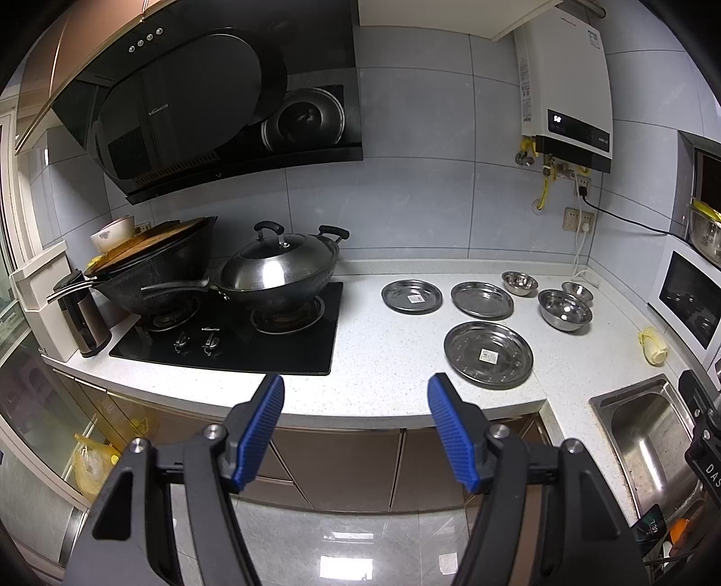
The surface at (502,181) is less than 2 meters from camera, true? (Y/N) Y
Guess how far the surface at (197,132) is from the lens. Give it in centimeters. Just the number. 41.1
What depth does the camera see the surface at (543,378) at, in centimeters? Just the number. 47.0
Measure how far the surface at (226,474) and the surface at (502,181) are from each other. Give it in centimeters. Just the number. 93.9
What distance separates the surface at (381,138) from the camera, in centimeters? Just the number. 68.8
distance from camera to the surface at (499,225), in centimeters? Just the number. 80.9
